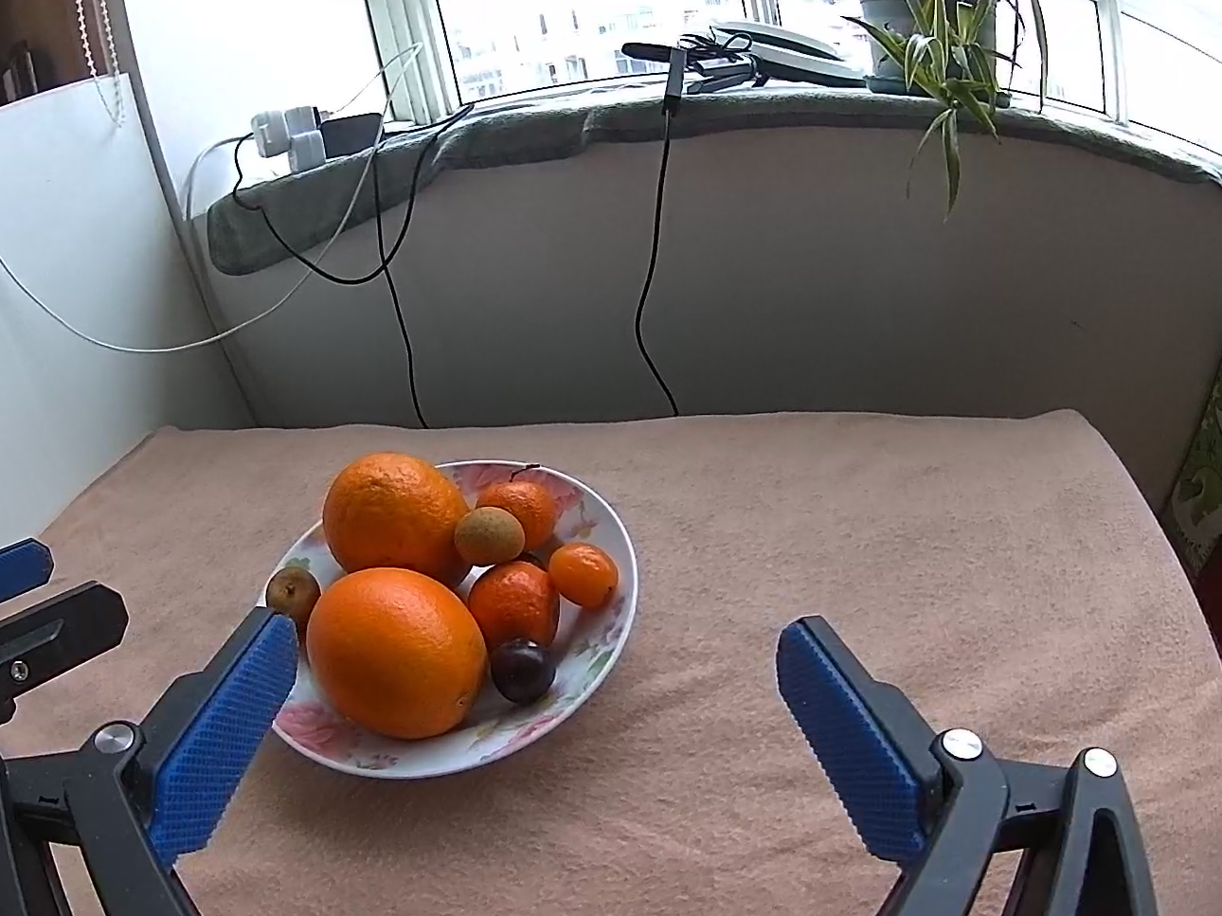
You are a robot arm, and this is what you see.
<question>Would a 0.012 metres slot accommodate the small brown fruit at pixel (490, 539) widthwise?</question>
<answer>No.</answer>
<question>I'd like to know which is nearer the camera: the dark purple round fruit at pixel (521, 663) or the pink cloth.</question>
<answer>The pink cloth is the nearer one.</answer>
